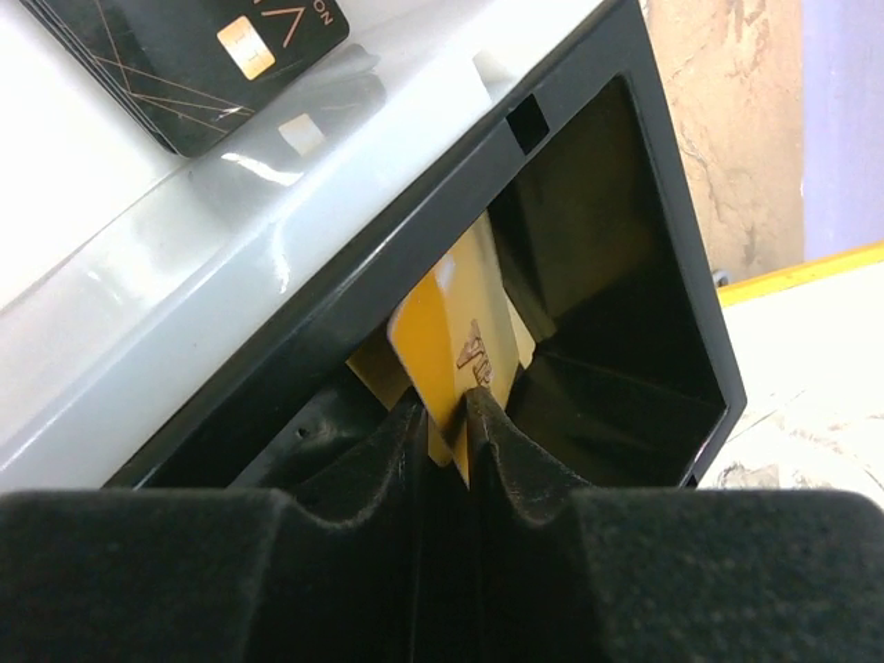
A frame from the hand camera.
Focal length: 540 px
### If only the right half of the picture were blacked out, would the dark credit card at (195, 65) be mostly blacked out too?
No.

### If a line-scan sensor read this frame column by column starting from the right edge, which would it capture first, the orange-tan credit card at (449, 330) or the dark credit card at (195, 65)?
The orange-tan credit card.

